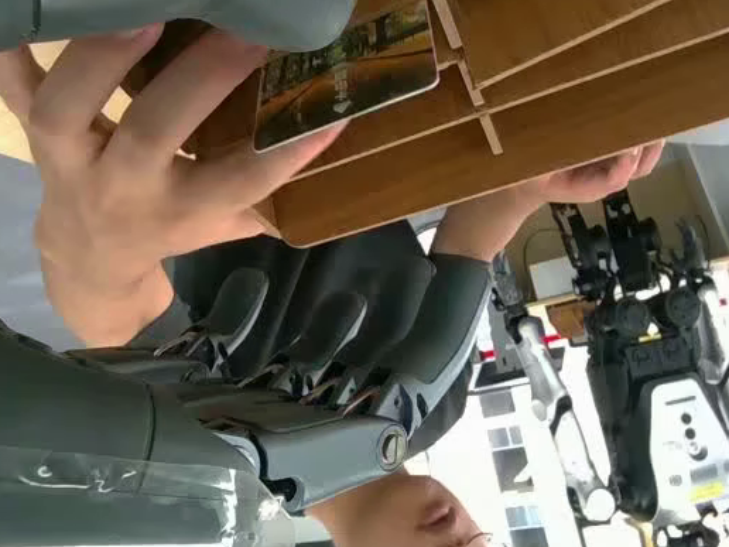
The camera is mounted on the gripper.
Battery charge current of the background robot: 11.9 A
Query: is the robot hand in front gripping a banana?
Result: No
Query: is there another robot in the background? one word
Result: Yes
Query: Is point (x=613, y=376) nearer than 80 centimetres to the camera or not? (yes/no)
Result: no
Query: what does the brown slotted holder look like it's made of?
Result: Wood
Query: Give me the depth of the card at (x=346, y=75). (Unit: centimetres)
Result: 16.7 centimetres
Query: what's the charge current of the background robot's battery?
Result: The background robot's battery charge current is 11.9 A.
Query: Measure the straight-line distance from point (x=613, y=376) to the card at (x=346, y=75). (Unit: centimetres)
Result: 194.5 centimetres
